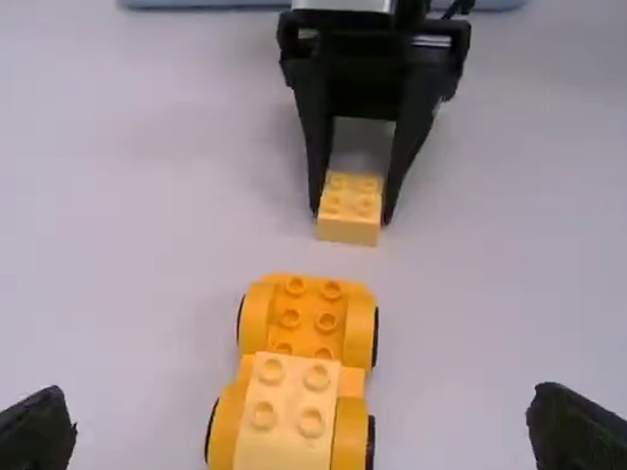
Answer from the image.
Straight-line distance, the surface at (x=588, y=165) to the surface at (x=57, y=466): 0.311 metres.
The range from the camera to the surface at (x=588, y=165) is 0.292 metres.
Measured point to point, the surface at (x=509, y=301) and the surface at (x=148, y=130) are 0.248 metres apart.
For the surface at (x=57, y=466) versus the surface at (x=368, y=313), closer to the camera is the surface at (x=57, y=466).
In this image, the depth of the surface at (x=509, y=301) is roughly 0.233 metres.
The camera's distance to the surface at (x=404, y=459) comes out to 0.188 metres.
Of the two, the surface at (x=264, y=324) and the surface at (x=148, y=130), the one nearest the camera is the surface at (x=264, y=324).
The distance from the surface at (x=368, y=313) to the surface at (x=404, y=459) is 0.059 metres.
